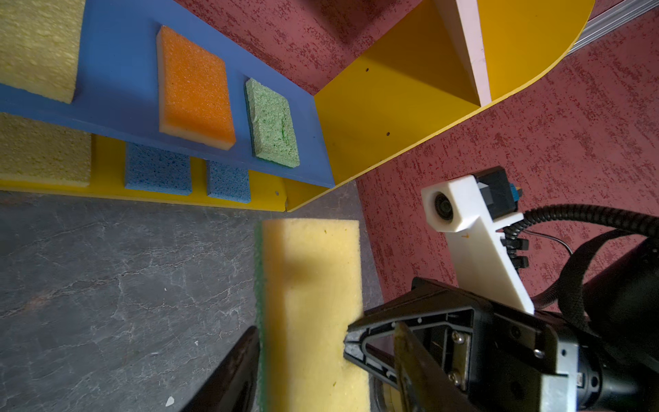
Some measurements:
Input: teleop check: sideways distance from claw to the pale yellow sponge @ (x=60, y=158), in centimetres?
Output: 28.9 left
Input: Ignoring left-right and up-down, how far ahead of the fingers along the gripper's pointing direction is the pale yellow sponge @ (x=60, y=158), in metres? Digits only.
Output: 0.183
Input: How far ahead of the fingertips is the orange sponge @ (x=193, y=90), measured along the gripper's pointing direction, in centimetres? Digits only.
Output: 20.9
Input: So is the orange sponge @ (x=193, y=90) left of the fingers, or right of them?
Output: left
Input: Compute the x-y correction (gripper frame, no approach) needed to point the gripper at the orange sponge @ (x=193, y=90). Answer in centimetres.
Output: 14.3 left, 7.8 up
